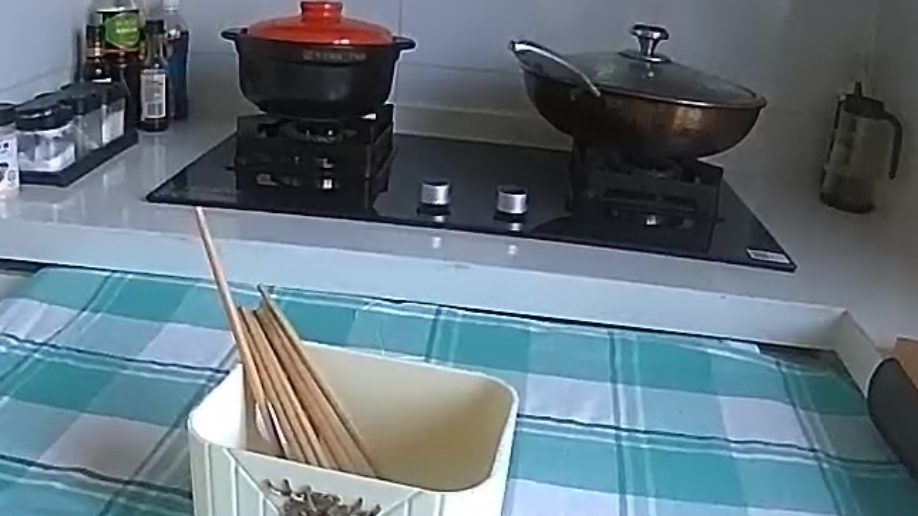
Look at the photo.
Prompt: Assuming grippers parked at each side edge of the image and the closer one picks things up, will the left gripper pick up the red-lidded pot at [320, 60]?
Response: yes

Prompt: To slide the red-lidded pot at [320, 60] away from the centre of the photo, which side of it should I push, left or right?
Response: right

